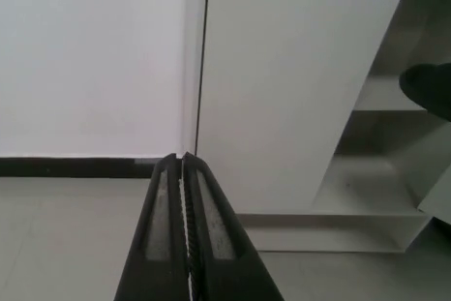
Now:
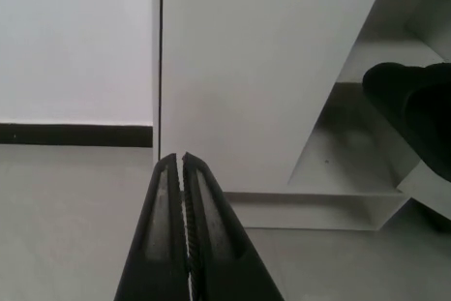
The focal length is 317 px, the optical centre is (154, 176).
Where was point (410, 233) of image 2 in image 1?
[436, 255]
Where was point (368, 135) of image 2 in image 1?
[384, 160]
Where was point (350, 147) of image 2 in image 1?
[368, 172]
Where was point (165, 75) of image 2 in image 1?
[204, 106]
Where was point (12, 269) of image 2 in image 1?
[51, 293]
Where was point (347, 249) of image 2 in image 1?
[375, 271]
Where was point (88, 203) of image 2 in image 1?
[121, 230]
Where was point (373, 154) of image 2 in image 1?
[390, 177]
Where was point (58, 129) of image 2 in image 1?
[91, 161]
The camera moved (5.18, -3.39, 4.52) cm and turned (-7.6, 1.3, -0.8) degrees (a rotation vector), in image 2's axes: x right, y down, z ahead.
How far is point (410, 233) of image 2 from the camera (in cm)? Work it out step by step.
Match in image 1: (436, 255)
Lens distortion: too large to triangulate
Depth by eye ≈ 68.1 cm
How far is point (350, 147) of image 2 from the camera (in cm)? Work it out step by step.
Match in image 1: (368, 172)
Lens distortion: small
Corrected for the turn = (368, 172) rotated by (7.6, -1.3, 0.8) degrees = (360, 133)
Shift in y = 133 - 147 = -14 px
Pixels from centre = 133 - 176 = -43 px
Depth = (focal length · move down - pixels from centre · move ahead) / shift = (317 · (-3.39) - (-43) · 4.52) / (-14) = (-1074.63 - (-194.36)) / (-14) = -880.27 / (-14) = 62.9 cm
